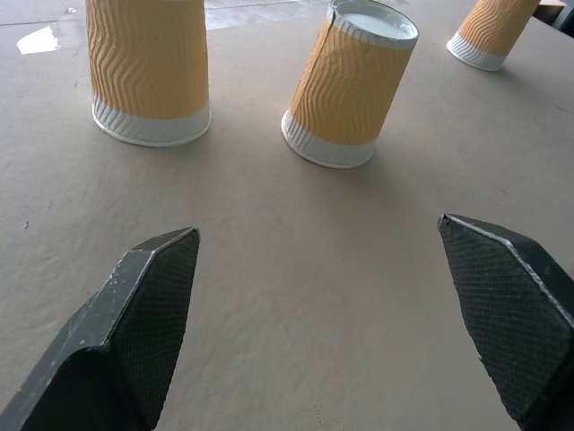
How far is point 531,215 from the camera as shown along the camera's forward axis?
253 mm

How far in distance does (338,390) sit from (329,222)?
9.1cm

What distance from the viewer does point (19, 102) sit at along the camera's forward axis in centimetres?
20.9

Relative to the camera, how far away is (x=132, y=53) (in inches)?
7.13

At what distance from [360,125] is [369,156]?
28 mm

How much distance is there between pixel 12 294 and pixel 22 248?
22mm

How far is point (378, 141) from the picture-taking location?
266 millimetres

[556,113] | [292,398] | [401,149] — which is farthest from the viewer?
[556,113]

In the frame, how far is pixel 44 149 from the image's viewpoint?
191mm

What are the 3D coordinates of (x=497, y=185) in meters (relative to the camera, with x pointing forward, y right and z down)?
(0.269, 0.161, -0.024)

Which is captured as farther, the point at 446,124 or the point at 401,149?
the point at 446,124

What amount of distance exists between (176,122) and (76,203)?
2.90 inches

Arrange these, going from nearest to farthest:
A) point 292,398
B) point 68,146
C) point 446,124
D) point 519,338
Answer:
point 519,338
point 292,398
point 68,146
point 446,124

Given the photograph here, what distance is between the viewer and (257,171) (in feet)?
0.72

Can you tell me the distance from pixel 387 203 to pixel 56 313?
18.4 cm

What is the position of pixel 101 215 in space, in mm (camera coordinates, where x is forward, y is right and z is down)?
(172, -90, 0)

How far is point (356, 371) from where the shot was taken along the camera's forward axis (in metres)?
0.15

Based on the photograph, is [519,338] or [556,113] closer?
[519,338]

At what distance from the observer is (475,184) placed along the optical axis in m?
0.26

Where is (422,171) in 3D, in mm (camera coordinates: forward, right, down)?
(257, 99, -33)

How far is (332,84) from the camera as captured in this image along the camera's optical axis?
0.22 m
